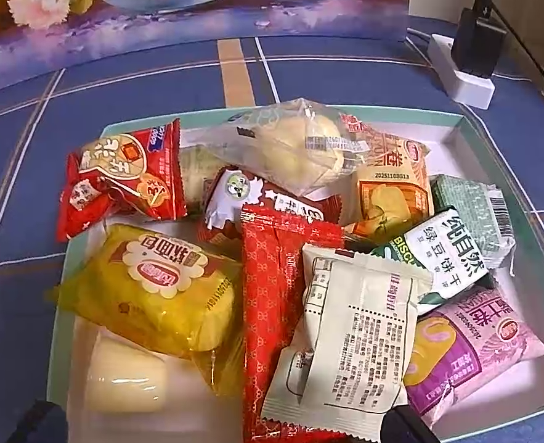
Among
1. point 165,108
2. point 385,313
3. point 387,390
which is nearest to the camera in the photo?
point 387,390

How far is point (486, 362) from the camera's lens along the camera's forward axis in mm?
152

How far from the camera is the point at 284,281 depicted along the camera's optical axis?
17.6 cm

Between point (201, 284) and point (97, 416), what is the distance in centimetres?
9.1

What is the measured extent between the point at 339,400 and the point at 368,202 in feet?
0.396

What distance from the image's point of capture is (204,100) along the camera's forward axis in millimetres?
336

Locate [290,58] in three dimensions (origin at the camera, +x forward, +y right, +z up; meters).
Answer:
(0.391, 0.025, 0.180)

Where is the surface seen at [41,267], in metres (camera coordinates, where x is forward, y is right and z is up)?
(0.222, -0.156, -0.026)

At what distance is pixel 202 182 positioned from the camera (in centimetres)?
23.7

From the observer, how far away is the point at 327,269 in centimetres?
16.8

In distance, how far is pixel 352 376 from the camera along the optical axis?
0.139 meters

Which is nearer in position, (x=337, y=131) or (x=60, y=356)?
(x=60, y=356)

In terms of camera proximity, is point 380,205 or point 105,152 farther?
point 380,205

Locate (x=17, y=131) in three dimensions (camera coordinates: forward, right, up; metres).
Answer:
(0.324, -0.256, 0.107)

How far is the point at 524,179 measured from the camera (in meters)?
0.296

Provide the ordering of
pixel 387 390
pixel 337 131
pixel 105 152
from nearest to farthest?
pixel 387 390
pixel 105 152
pixel 337 131

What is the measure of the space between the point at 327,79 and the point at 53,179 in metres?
0.272

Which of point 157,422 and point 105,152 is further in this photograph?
point 105,152

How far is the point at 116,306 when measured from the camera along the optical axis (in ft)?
0.549

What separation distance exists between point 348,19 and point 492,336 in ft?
1.319

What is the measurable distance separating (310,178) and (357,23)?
1.074 feet

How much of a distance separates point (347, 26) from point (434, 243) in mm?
353

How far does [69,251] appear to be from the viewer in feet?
0.640
